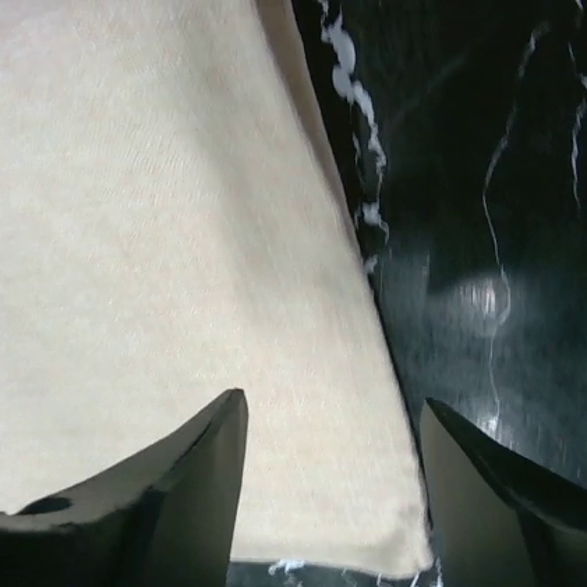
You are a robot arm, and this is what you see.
How big is the sideways gap from the hand to the large plain beige woven napkin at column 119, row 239, and which way in cm? Roughly is fine.
=> left: 7 centimeters
Looking at this photo, what's the depth of the large plain beige woven napkin in cm? Roughly is fine.
=> 19 centimeters
